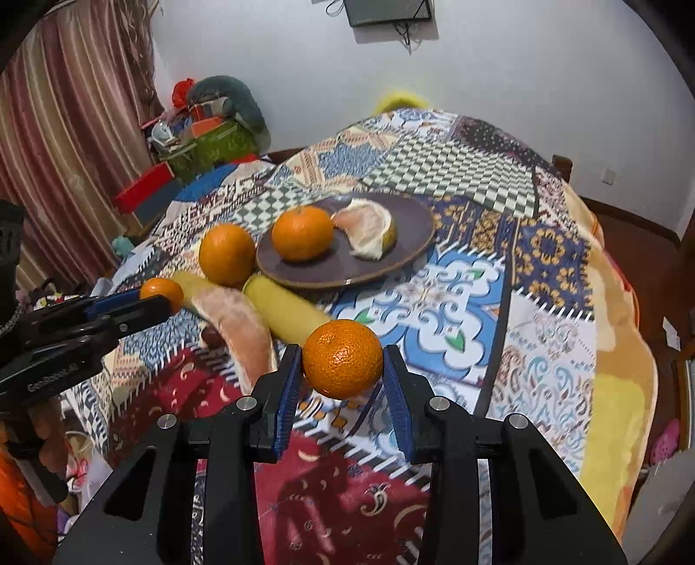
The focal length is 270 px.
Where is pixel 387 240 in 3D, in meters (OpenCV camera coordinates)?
(0.045, -0.046, 0.249)

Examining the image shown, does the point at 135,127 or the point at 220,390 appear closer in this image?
the point at 220,390

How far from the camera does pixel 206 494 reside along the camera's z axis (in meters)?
0.042

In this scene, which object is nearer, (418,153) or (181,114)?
(418,153)

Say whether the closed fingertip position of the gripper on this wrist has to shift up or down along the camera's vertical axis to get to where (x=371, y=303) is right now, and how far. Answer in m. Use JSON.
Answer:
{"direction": "up", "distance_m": 0.024}

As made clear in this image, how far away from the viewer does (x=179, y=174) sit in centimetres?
143.3

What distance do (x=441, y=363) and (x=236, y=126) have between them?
5.882 feet

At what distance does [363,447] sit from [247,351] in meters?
0.104

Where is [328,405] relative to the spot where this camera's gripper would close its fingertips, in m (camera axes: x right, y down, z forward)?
(-0.009, 0.042, 0.039)

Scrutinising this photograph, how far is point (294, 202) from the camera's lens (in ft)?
1.264

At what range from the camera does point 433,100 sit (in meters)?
1.061

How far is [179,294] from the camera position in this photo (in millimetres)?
165

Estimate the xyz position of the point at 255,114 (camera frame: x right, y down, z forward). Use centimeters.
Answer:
(-52.2, -108.6, 136.9)

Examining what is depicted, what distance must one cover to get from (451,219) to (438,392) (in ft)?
0.700

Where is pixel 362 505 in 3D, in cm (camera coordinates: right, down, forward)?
(1.3, 12.0, 11.3)

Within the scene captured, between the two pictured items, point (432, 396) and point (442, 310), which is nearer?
point (432, 396)

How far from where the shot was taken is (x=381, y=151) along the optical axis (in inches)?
17.87

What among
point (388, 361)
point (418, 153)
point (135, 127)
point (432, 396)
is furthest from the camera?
point (135, 127)

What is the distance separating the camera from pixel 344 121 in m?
1.334

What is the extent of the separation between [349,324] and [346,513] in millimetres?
110

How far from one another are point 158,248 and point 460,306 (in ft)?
1.587

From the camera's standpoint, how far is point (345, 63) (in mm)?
1047

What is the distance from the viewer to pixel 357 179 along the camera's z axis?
403 millimetres

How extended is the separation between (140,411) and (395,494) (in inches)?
8.43

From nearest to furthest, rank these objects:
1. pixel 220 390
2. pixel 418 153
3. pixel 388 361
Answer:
pixel 388 361
pixel 220 390
pixel 418 153

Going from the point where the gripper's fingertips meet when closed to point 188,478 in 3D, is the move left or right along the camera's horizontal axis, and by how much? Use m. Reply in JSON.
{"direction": "left", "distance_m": 0.045}

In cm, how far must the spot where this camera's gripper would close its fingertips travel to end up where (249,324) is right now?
10.1
